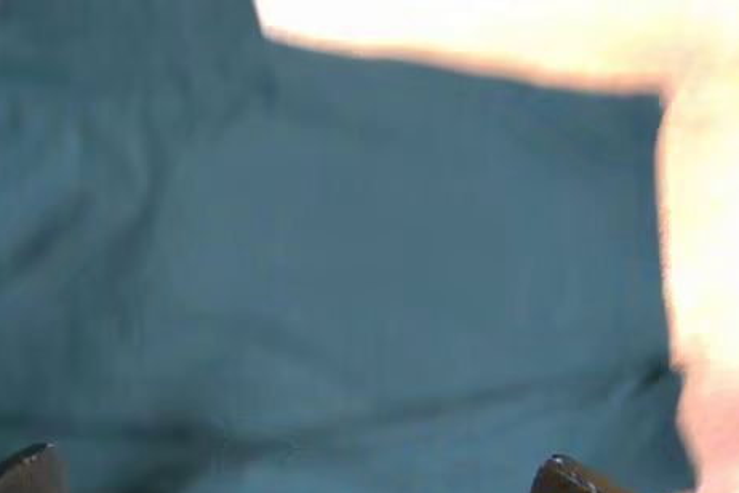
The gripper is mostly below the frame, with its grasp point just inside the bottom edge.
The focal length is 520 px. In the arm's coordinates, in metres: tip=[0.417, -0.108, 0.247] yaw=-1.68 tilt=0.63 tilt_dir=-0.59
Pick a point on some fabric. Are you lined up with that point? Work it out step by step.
Fabric: pixel (271, 261)
Spot straight below the gripper: (173, 375)
Offset right in the image: about 0.065 m
Offset up in the image: about 0.080 m
Image right, in the arm's axes = (cos(yaw), sin(yaw)) = (cos(-1.68), sin(-1.68)) = (-0.109, -0.994)
Image up, in the arm's axes = (-sin(yaw), cos(yaw)) = (0.994, -0.109)
Move = offset right * image right + offset up * image up = 0.065 * (-0.109, -0.994) + 0.080 * (0.994, -0.109) = (0.072, -0.073) m
New position = tip + move = (0.417, -0.108) + (0.072, -0.073) = (0.489, -0.181) m
Distance to move = sqrt(0.072^2 + (-0.073)^2) = 0.103 m
Lined up (within 0.02 m)? 0.103 >= 0.02, so no
